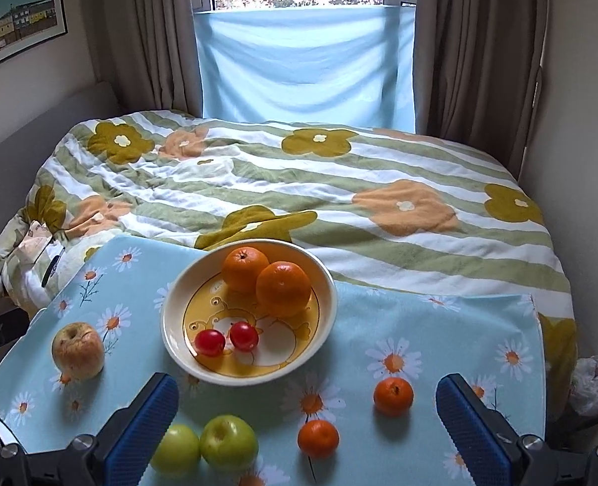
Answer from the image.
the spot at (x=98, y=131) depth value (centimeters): 108
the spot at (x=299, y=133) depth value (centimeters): 115
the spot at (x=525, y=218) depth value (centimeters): 72
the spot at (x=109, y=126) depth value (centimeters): 113
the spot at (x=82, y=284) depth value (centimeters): 41
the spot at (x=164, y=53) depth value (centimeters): 124
